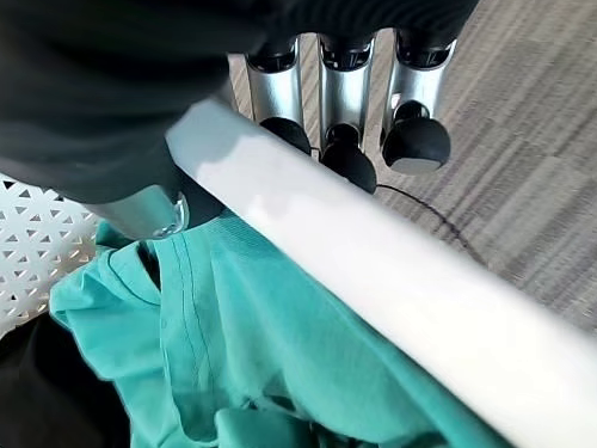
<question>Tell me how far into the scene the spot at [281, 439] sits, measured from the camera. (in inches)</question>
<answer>4.2 in</answer>
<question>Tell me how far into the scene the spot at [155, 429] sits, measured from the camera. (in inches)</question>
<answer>6.7 in</answer>
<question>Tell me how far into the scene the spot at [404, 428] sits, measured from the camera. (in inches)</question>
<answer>2.9 in</answer>
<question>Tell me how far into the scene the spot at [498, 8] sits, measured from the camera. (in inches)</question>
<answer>29.1 in</answer>
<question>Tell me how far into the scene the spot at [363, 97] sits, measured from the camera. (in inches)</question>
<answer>5.2 in</answer>
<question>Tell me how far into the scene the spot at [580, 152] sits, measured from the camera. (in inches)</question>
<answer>24.8 in</answer>
